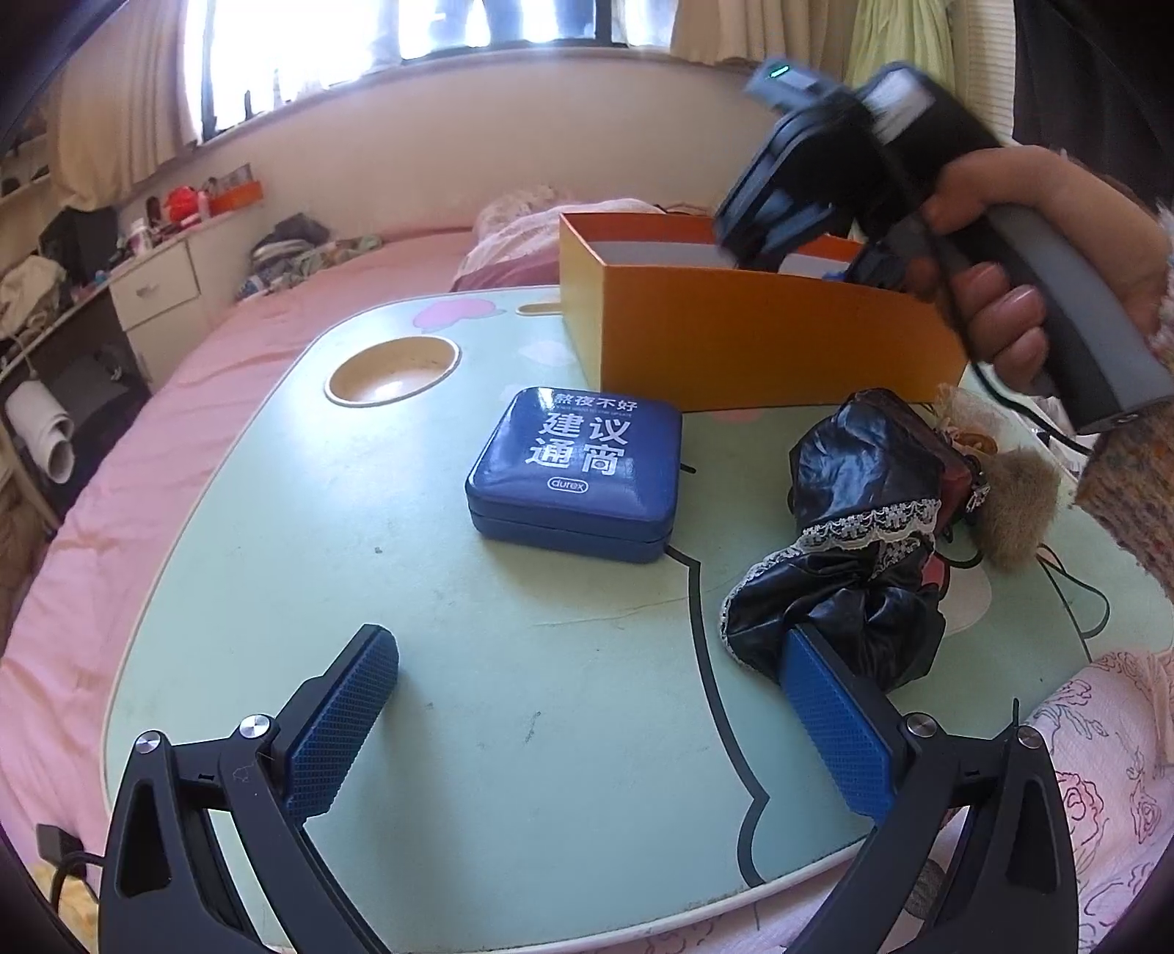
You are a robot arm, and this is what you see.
How much distance separates the camera from the blue tin (centimeters)? Roughly is fine. Spell it out. Answer: fourteen centimetres
How much distance separates the camera from the worktop (centimeters)? Roughly is fine. Spell it out. Answer: eleven centimetres
In this image, is the blue tin narrower than 3 centimetres? Answer: no
